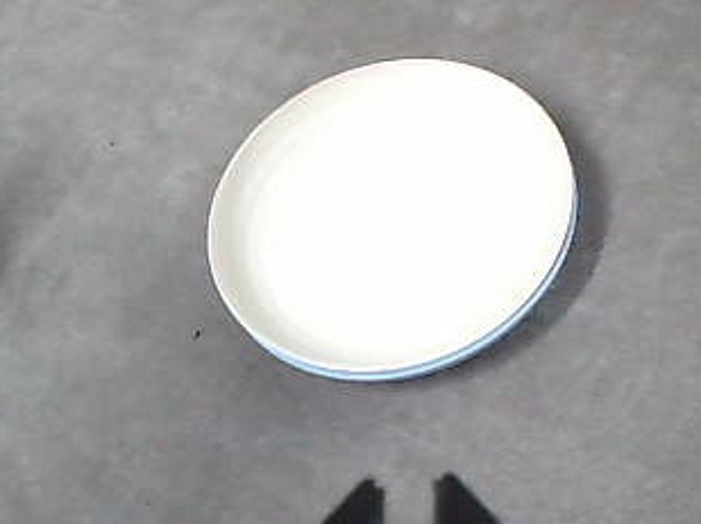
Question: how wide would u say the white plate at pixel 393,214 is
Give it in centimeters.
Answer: 20.0 centimeters

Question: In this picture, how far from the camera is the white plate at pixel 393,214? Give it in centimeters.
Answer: 56.9 centimeters

